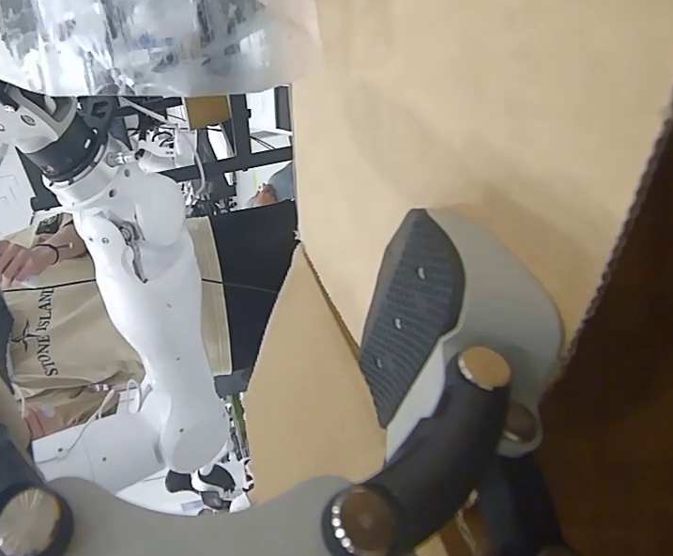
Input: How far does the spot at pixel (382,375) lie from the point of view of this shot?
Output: around 10.3 centimetres
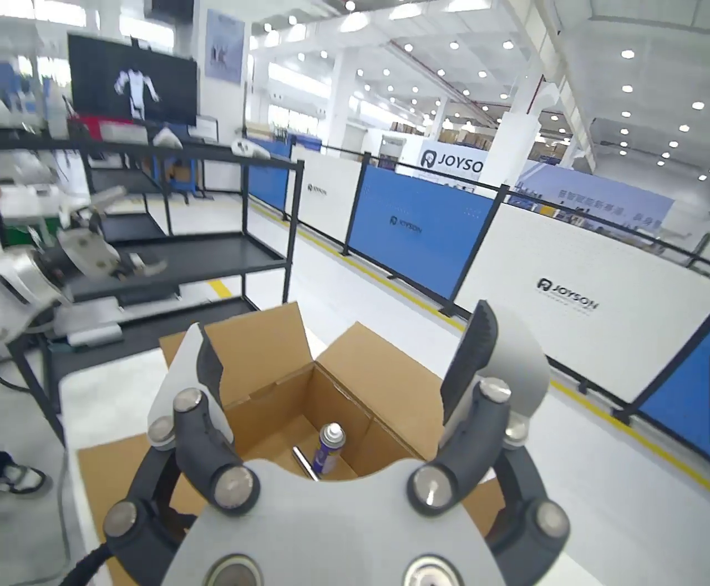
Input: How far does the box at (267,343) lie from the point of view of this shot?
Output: around 43.2 centimetres
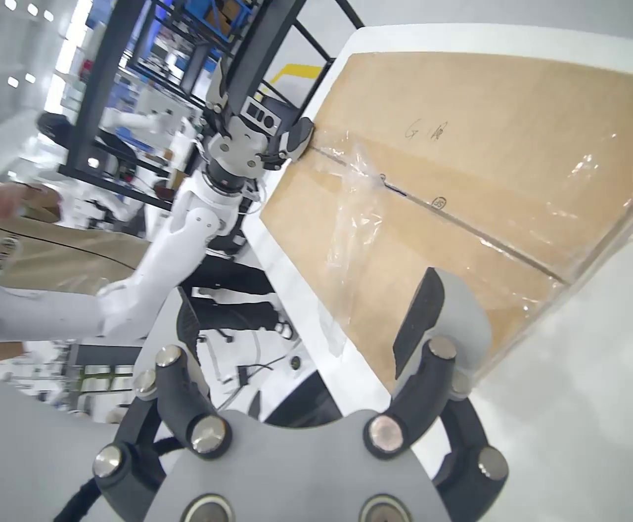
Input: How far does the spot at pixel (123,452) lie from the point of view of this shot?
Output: around 6.1 centimetres
